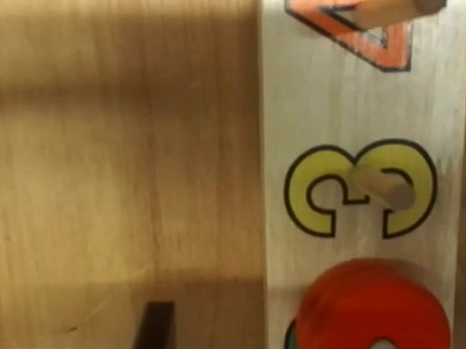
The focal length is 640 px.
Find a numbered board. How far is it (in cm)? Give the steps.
Position in the image: (364, 89)
Opposite edges: (264, 186), (460, 186)
Size in the image = 460 - 264 = 196 px
Physical size ≈ 5.6 cm
Distance from the camera = focal length × physical size / size in the image = 640 × 5.6 / 196 = 18.3 cm
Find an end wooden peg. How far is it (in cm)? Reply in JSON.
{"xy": [415, 1], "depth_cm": 15.2}
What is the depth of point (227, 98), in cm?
17.6
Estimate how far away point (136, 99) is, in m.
0.174
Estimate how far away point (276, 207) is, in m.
0.181
